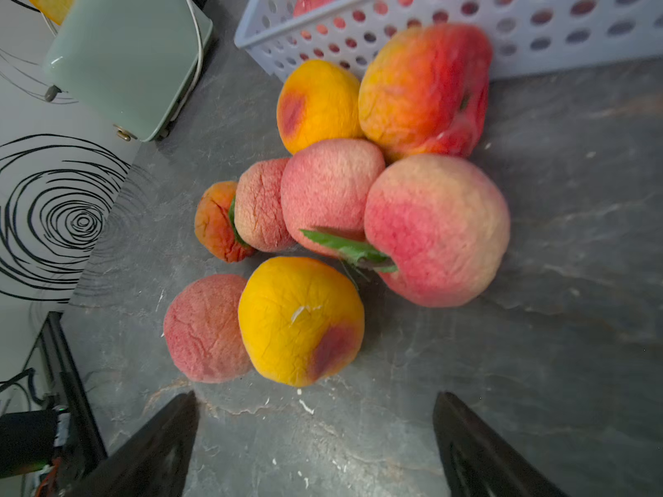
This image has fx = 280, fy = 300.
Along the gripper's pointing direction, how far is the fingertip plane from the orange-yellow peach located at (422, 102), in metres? About 0.086 metres, forward only.
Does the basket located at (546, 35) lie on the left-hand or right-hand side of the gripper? Right!
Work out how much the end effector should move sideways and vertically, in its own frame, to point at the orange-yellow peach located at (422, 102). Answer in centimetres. Move 5.0 centimetres to the right and 8.6 centimetres up.
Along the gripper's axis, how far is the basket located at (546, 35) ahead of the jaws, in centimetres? 10.8 centimetres more.
